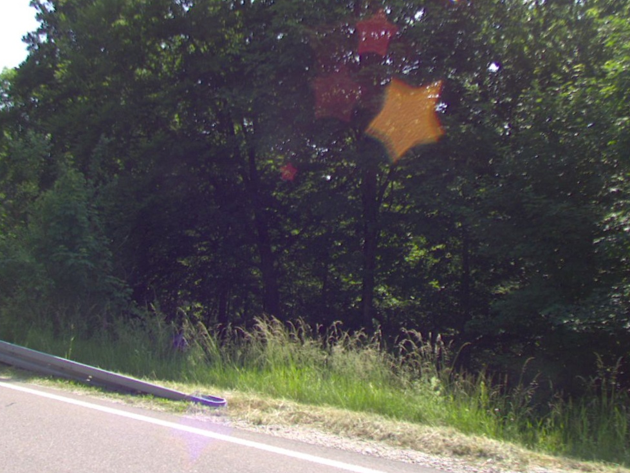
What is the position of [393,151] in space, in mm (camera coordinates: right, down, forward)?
(1910, -2094, 16686)

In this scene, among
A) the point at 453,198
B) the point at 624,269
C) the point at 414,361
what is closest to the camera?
the point at 624,269

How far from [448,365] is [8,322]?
13468 mm

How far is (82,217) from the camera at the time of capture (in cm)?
1365

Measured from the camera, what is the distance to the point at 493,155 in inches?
678

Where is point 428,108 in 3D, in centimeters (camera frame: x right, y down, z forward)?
(282, -317, 1702)

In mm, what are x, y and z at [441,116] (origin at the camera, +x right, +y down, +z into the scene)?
(3072, -2891, 16706)

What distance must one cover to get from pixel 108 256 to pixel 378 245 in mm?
8444

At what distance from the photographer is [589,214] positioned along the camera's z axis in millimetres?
12659

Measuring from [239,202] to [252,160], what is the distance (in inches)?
145

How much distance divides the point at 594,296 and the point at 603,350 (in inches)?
88.8

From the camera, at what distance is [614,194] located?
1463cm

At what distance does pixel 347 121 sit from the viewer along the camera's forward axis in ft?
54.4

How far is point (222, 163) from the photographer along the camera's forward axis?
749 inches

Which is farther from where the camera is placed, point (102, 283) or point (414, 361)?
point (414, 361)

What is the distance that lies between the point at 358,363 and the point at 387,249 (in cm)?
355

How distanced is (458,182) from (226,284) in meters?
11.6

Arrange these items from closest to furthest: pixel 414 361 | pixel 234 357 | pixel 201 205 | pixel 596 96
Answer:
pixel 596 96
pixel 414 361
pixel 201 205
pixel 234 357

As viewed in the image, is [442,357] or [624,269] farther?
[442,357]

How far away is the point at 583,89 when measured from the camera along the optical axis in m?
13.6

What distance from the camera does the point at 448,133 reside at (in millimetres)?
16367

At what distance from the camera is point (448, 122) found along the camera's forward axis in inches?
650

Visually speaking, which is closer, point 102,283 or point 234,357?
point 102,283
